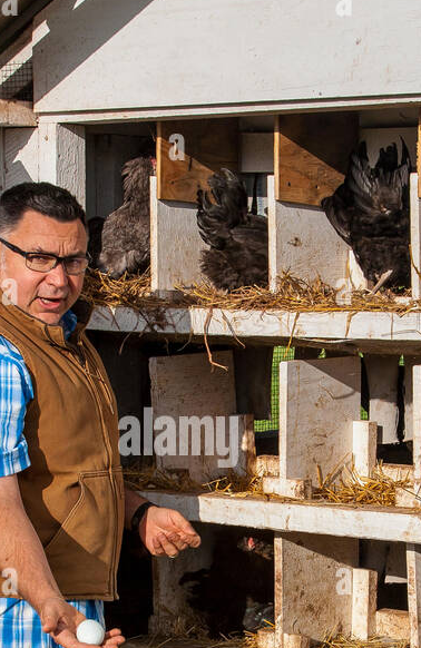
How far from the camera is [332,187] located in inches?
165

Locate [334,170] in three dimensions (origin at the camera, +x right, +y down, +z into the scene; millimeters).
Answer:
(385, -470, 4189)

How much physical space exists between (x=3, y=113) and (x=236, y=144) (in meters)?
0.87

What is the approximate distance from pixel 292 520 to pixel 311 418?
1.18 ft

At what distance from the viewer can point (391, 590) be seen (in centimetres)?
483

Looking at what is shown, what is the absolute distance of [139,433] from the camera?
436 cm

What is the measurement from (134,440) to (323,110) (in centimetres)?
134

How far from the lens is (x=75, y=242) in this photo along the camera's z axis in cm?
336

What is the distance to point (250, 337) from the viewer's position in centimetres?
398

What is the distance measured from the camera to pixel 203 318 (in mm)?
3853

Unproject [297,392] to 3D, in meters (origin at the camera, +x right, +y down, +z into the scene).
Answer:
(0.26, 0.20, 3.86)

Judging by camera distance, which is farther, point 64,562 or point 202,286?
point 202,286

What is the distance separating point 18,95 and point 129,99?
17.5 inches

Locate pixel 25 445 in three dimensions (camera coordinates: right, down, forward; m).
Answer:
(-0.43, 0.28, 3.05)

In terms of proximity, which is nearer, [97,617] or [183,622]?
[97,617]

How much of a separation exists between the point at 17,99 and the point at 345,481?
152 centimetres

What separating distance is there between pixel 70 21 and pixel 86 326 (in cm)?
87

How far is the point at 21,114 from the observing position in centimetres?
397

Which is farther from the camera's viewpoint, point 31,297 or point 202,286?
point 202,286

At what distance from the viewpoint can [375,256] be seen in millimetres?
4118

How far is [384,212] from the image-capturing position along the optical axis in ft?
13.4
